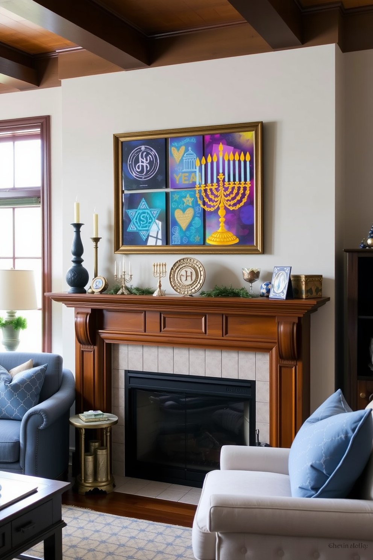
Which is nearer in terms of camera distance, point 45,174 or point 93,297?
point 93,297

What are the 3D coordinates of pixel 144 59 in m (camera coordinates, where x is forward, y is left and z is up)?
(3.79, 0.28, 1.48)

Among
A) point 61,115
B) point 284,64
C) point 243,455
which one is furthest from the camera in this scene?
point 61,115

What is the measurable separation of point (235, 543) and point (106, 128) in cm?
291

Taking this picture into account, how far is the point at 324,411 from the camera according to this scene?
2.45 m

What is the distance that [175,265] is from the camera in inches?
146

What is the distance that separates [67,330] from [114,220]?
91 centimetres

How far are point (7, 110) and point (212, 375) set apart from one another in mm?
2732

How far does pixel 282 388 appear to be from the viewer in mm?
3418

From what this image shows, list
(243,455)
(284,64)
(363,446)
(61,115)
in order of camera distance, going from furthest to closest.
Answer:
(61,115) → (284,64) → (243,455) → (363,446)

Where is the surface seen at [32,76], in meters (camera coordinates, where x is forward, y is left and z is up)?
(4.38, 1.20, 1.58)

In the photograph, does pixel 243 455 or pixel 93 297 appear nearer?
pixel 243 455

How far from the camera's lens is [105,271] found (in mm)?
4043

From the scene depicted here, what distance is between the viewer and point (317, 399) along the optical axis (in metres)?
3.47

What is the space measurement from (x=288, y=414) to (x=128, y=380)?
1.18 meters

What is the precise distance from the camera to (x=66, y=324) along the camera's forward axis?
418cm

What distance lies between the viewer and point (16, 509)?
7.82ft

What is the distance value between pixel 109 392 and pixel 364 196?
2.18m

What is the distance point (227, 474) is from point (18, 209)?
299 cm

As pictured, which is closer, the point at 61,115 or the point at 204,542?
the point at 204,542

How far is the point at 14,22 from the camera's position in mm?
3643

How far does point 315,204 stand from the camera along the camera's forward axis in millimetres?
3430

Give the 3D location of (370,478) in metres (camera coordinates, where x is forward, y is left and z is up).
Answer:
(2.07, -0.68, -0.73)
